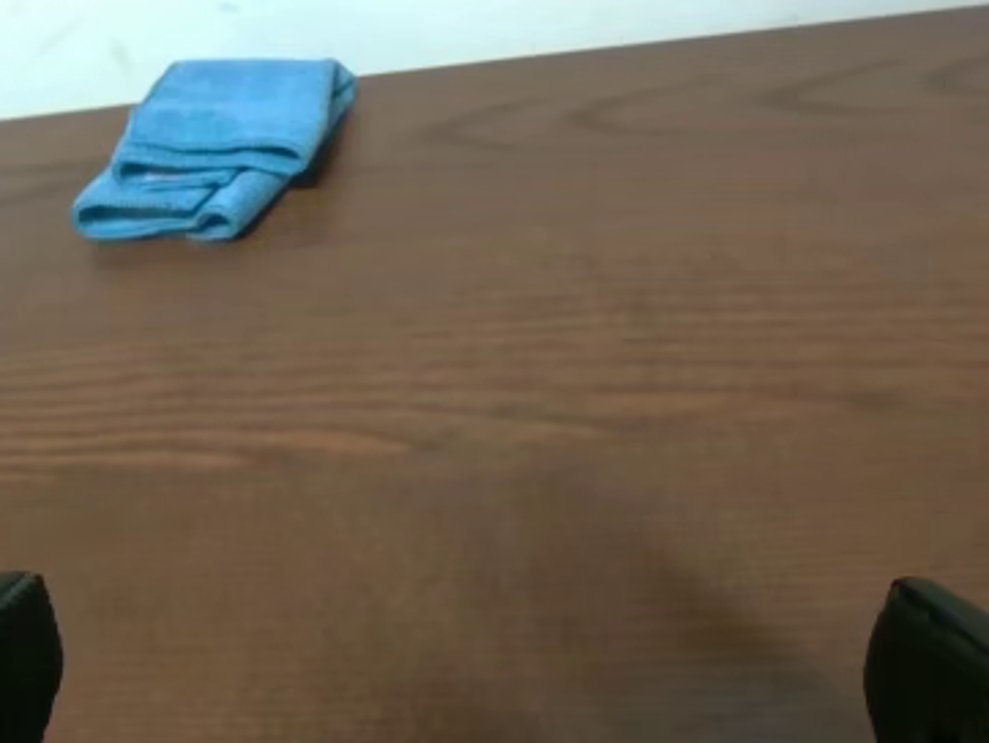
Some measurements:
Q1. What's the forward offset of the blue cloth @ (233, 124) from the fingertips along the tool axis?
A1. Approximately 41.0 centimeters

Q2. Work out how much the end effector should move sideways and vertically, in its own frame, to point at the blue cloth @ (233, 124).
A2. Left 12.2 centimeters, down 5.2 centimeters

